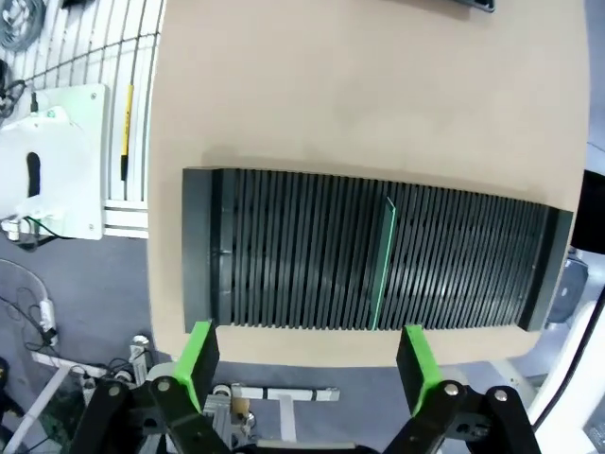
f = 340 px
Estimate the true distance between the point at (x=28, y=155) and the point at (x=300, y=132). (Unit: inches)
13.1 in

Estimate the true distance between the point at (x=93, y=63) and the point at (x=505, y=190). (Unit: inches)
25.0 in

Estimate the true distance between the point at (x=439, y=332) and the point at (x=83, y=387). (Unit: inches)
67.6 in

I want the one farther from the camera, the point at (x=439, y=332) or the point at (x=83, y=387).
the point at (x=83, y=387)

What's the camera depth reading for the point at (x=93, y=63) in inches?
16.2 in

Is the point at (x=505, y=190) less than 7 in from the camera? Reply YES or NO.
NO

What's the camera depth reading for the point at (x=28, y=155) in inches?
12.0 in

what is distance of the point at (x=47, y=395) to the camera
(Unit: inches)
44.5 in

